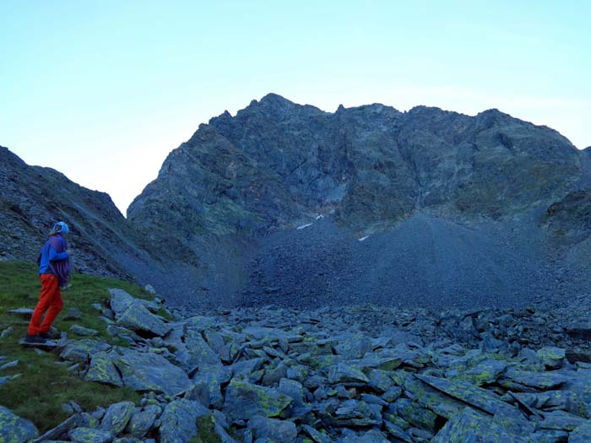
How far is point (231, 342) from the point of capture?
660 inches

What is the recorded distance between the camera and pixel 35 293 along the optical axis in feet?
49.9

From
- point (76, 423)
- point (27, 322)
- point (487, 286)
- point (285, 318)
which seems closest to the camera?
point (76, 423)

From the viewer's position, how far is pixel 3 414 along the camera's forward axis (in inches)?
295

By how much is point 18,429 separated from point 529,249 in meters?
79.5

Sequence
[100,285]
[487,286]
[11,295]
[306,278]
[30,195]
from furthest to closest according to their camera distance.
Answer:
[306,278], [487,286], [30,195], [100,285], [11,295]

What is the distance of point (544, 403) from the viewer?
517 inches

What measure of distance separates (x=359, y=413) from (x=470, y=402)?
3.98m

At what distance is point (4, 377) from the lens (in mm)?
8766

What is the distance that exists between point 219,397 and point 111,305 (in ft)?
25.9

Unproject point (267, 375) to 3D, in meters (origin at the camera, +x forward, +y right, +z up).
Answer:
(13.30, -0.98, -5.36)

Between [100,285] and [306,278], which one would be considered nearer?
[100,285]

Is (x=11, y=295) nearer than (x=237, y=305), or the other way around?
(x=11, y=295)

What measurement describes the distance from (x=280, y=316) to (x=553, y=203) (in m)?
70.5

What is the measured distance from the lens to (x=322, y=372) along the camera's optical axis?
15344mm

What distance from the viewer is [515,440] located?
9.40m

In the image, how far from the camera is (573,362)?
20609mm

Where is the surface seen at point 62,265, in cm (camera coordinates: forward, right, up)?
(1172, -710, -134)

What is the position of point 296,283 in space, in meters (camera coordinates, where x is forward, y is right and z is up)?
(69.12, 0.23, -11.10)

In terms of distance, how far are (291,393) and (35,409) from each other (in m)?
7.02

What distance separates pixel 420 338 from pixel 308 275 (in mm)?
43503

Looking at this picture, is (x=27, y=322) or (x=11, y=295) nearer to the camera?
(x=27, y=322)

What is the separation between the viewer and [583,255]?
61938 mm
